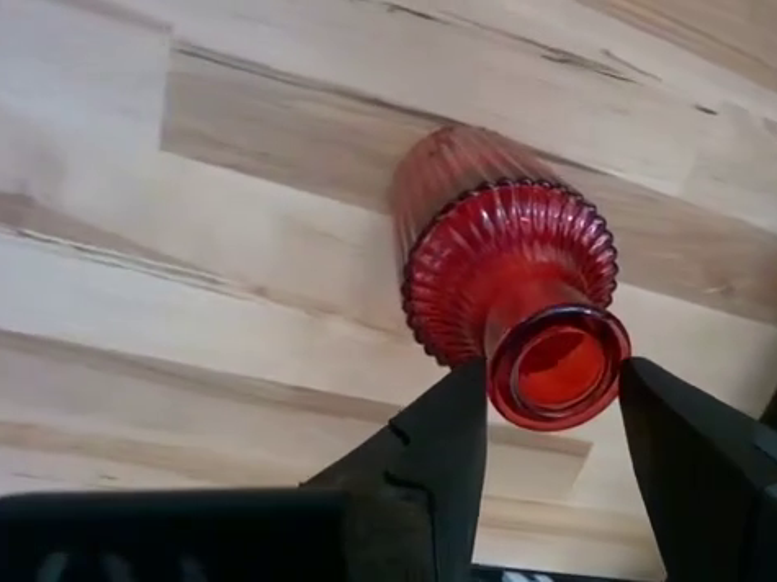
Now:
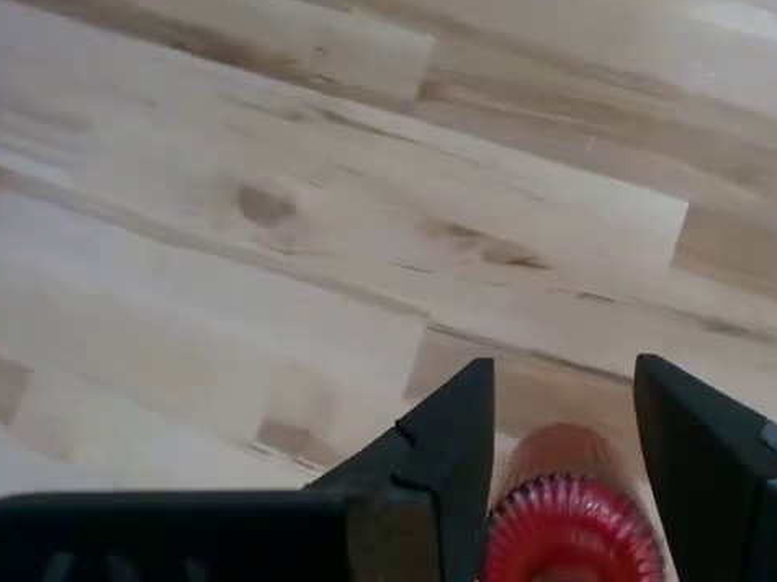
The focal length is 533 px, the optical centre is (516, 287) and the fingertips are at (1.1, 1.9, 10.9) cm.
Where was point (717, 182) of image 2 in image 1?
out of view
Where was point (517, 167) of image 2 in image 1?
out of view
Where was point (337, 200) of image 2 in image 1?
out of view
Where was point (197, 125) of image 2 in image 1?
out of view
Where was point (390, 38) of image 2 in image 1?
out of view
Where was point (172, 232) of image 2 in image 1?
out of view
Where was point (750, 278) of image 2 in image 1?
out of view
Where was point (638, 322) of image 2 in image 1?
[465, 51]
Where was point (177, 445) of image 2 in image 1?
out of view
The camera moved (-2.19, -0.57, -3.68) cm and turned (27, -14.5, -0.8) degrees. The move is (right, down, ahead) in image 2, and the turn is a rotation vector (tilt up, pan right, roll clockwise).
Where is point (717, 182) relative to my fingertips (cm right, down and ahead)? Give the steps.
Same point in image 1: out of view, so can't triangulate
Depth by eye ≈ 25.2 cm
Right of the camera = (x - centre x) × depth / focal length = (717 - 516) × 25.2 / 533 = 9.5 cm
Down from the camera = (y - centre y) × depth / focal length = (182 - 287) × 25.2 / 533 = -5.0 cm
Offset = (right, down, depth) - fingertips = (9.5, -5.0, 25.2) - (1.1, 1.9, 10.9) = (8.4, -6.9, 14.3) cm
Between the fingers? no
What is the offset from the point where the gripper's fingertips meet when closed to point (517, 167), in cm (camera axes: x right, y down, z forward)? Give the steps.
Same point in image 1: out of view, so can't triangulate
Depth by eye ≈ 26.1 cm
Right of the camera = (x - centre x) × depth / focal length = (517 - 516) × 26.1 / 533 = 0.0 cm
Down from the camera = (y - centre y) × depth / focal length = (167 - 287) × 26.1 / 533 = -5.9 cm
Offset = (right, down, depth) - fingertips = (0.0, -5.9, 26.1) - (1.1, 1.9, 10.9) = (-1.1, -7.8, 15.2) cm
Between the fingers? no
